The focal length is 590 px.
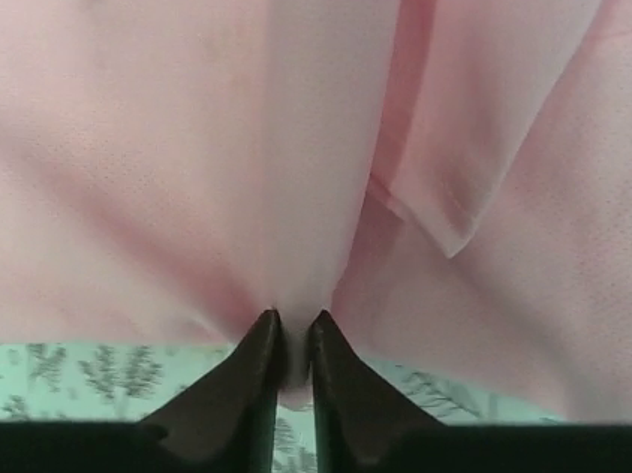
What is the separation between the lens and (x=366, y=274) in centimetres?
15.4

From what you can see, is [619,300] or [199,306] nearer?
[619,300]

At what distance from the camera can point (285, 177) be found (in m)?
0.14

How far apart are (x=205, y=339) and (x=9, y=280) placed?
6.2cm

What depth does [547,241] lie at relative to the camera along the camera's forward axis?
0.14m

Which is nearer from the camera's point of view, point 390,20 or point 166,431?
point 166,431

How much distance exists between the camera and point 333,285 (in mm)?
149

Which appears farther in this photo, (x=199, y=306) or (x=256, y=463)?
(x=199, y=306)

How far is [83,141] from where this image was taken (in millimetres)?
162

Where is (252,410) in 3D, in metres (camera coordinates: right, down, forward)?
(-0.009, 0.026, 0.086)

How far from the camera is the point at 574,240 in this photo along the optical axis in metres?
0.13

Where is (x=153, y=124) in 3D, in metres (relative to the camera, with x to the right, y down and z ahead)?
(-0.044, -0.030, 0.158)

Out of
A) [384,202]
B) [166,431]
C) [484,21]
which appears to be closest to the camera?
[166,431]

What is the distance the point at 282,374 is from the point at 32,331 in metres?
0.09

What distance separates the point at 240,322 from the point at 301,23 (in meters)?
0.08

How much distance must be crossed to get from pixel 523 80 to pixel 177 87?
0.09 meters

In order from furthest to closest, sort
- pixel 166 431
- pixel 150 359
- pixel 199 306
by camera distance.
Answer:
1. pixel 150 359
2. pixel 199 306
3. pixel 166 431

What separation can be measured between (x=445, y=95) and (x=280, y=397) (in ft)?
0.29

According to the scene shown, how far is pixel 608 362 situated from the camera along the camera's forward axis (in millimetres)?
138

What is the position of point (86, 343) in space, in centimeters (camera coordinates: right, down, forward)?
(-7.9, 3.7, 19.9)

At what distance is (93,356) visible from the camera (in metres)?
0.20

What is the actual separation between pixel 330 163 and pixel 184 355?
0.291 ft

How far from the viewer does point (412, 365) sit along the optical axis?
6.29 inches
